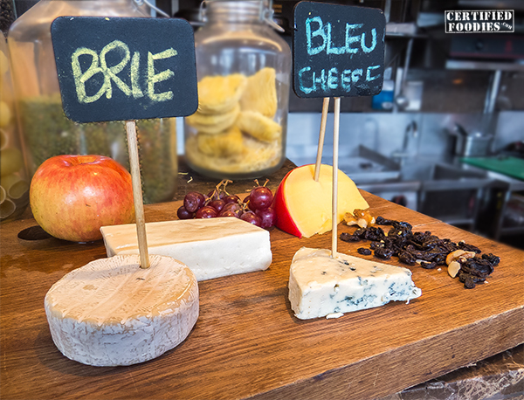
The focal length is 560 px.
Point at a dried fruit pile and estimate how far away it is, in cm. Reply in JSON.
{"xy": [424, 250], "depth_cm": 43.5}
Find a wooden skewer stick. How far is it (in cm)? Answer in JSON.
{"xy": [334, 175], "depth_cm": 40.4}
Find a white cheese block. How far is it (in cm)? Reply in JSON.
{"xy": [198, 244], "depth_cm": 39.3}
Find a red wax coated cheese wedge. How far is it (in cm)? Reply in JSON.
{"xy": [313, 200], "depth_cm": 48.1}
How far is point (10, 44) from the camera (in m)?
0.487
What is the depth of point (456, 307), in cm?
37.5
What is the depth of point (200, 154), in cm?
60.0
